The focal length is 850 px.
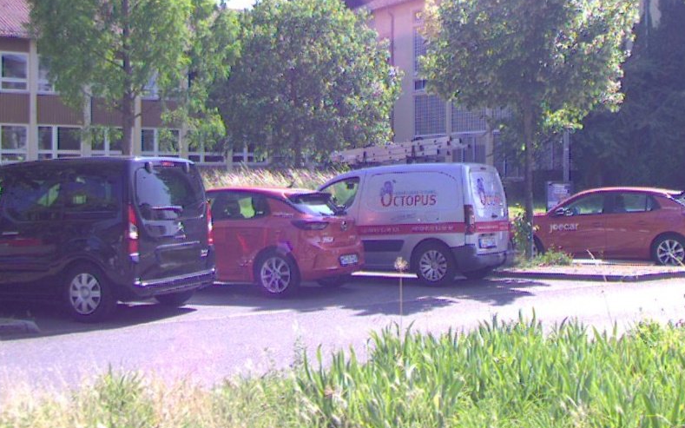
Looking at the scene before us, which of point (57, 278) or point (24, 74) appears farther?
point (24, 74)

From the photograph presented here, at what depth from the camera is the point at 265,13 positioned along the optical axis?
35403mm

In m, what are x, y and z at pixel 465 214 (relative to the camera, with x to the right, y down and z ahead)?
(1.76, 0.01, 12.20)

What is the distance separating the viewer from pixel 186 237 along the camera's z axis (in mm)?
9931

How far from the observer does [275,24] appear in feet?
115

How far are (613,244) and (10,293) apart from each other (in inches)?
403

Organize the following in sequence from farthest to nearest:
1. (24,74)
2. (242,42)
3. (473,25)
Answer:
1. (24,74)
2. (242,42)
3. (473,25)

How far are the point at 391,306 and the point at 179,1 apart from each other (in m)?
20.5

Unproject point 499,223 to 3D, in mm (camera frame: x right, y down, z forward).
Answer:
(2433, 137, 13285)

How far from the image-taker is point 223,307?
9781 millimetres

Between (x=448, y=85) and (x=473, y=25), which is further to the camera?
(x=448, y=85)

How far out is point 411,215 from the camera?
493 inches

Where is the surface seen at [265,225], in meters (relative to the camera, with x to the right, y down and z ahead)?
(-1.01, 0.13, 11.16)

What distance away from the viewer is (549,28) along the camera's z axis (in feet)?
44.9

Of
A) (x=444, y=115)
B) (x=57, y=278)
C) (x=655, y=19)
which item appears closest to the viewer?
(x=57, y=278)

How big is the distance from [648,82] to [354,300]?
30.0 metres

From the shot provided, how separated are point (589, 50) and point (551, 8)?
35.1 inches

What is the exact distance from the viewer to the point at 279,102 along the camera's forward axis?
119 ft

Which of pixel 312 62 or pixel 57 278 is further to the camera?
pixel 312 62

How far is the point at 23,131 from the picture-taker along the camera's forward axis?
44.0 meters

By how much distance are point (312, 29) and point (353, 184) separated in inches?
918

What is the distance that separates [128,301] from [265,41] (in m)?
24.7

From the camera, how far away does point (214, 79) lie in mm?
33590
